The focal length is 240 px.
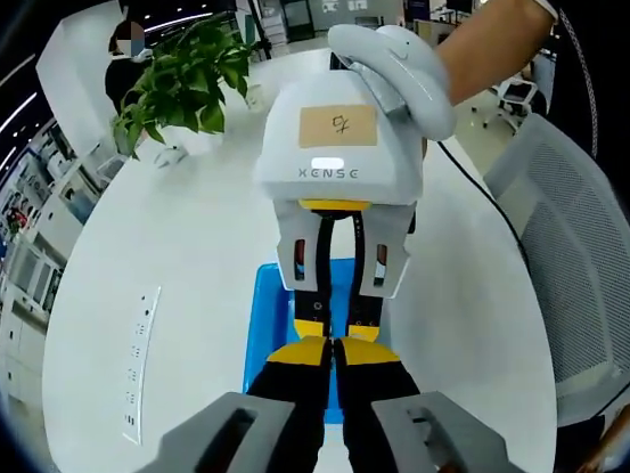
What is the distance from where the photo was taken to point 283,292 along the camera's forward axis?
0.978 ft

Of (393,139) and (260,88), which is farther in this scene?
(260,88)

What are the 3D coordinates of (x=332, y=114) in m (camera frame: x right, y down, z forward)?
(0.005, -0.041, 0.073)

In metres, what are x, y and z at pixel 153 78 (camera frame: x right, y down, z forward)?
(-0.401, -0.372, 0.386)

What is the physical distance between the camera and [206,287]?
331 millimetres

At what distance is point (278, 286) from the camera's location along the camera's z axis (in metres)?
0.296

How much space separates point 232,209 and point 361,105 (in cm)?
38.5

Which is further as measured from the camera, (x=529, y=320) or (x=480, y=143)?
(x=480, y=143)

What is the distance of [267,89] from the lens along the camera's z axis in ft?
2.713

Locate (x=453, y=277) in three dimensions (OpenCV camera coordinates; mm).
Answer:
(173, 53, 263)

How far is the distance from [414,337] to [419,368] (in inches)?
1.45

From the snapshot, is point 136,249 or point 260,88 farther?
point 260,88

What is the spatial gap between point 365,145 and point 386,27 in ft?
0.167

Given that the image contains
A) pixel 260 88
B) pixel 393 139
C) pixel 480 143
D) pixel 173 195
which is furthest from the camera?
pixel 480 143

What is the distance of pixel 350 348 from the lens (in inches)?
3.93

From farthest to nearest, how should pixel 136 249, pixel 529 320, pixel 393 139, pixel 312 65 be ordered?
pixel 312 65 → pixel 136 249 → pixel 529 320 → pixel 393 139

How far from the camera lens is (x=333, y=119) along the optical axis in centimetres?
7.3

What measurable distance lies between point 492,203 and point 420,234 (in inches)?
5.88

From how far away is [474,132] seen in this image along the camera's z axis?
1.575m

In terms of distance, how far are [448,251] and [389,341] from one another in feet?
0.472

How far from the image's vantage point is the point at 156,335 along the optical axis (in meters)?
0.294

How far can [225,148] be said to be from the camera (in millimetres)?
571

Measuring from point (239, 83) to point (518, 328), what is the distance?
2.300 ft
